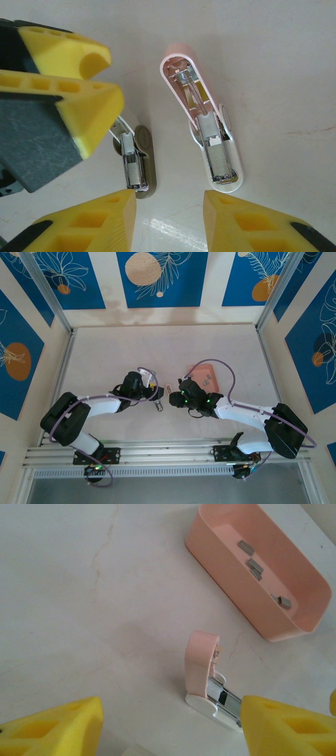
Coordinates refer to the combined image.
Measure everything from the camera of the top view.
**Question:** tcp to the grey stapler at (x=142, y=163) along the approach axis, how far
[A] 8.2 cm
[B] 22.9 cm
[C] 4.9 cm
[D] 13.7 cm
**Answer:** [A] 8.2 cm

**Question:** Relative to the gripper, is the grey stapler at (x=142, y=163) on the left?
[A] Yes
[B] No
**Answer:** [A] Yes

